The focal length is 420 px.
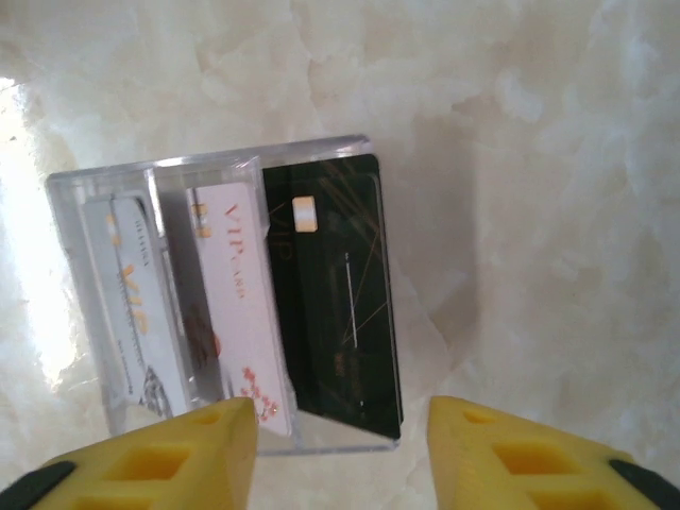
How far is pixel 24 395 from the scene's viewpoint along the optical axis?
0.613 feet

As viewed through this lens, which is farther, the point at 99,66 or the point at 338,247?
the point at 99,66

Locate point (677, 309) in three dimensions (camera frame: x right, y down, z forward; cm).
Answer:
(17.2, 2.6, 21.1)

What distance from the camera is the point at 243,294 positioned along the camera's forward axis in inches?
5.41

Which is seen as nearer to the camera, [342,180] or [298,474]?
[342,180]

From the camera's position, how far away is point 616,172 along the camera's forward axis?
0.636 feet

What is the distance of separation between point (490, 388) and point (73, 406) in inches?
7.84

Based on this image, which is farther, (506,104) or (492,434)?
(506,104)

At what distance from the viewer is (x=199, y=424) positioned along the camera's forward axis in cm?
7.7

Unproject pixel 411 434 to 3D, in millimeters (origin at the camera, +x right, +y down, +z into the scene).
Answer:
(36, 88, 210)

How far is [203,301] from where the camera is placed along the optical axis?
15.2 cm

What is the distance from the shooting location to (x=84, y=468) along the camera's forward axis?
0.205 ft

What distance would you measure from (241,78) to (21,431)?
188 millimetres

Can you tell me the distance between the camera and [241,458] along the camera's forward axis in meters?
0.083

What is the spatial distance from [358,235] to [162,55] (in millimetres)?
114

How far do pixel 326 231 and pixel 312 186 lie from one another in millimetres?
15

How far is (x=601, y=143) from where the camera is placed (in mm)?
190

